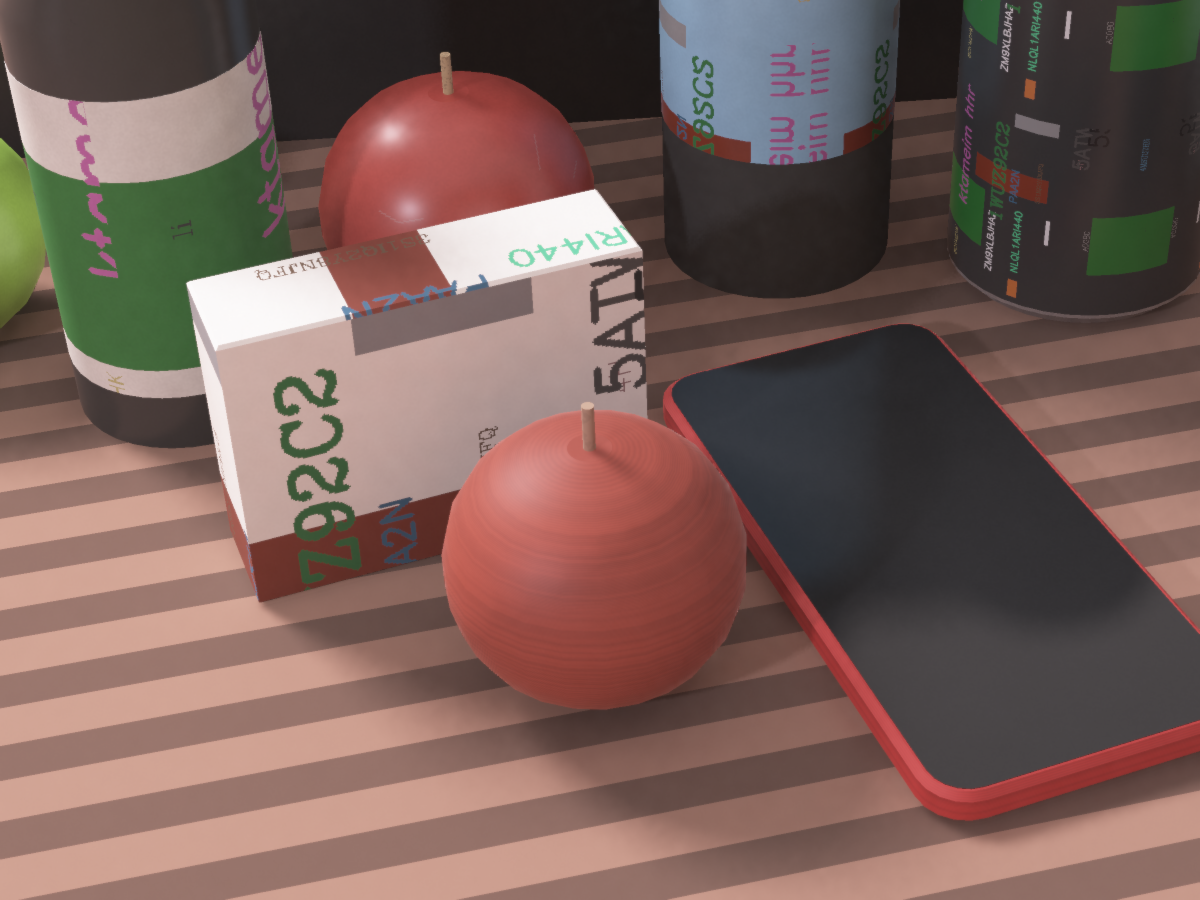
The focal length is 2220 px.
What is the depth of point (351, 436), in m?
0.469
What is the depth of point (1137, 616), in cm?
46.1
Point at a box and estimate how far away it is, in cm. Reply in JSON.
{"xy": [406, 377], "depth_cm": 46.5}
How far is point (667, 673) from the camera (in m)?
0.434
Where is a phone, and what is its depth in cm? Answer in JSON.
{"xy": [946, 571], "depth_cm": 47.4}
